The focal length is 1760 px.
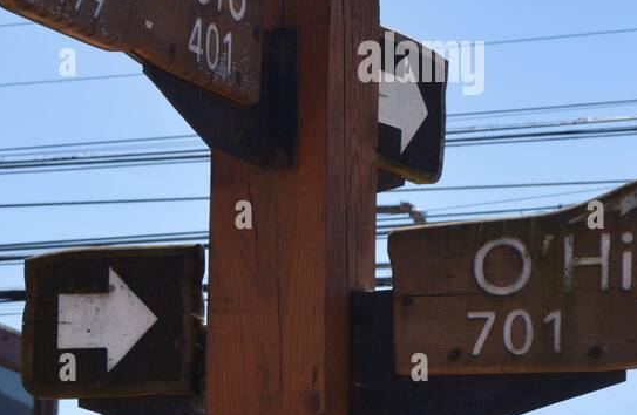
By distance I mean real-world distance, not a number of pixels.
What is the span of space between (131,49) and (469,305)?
35.0 inches

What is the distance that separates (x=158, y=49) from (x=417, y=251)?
0.71 metres

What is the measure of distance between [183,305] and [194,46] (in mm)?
575

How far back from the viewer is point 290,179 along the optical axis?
12.8ft

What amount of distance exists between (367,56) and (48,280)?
0.89 meters

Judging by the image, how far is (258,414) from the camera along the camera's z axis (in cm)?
384

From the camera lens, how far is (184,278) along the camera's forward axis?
385cm

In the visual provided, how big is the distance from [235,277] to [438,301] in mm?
467

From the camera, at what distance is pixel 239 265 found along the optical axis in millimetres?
3905

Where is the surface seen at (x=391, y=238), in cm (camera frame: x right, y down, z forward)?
(16, 7, 384)

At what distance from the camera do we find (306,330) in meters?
3.84

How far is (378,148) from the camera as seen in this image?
4.23 m

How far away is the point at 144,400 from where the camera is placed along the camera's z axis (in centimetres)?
399

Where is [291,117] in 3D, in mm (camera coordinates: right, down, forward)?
(-60, -201, 3937)

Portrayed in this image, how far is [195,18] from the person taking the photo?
3.71 meters

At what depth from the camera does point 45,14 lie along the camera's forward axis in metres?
3.26

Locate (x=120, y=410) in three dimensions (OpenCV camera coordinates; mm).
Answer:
(-449, 461, 4050)

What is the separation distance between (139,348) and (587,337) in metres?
0.98
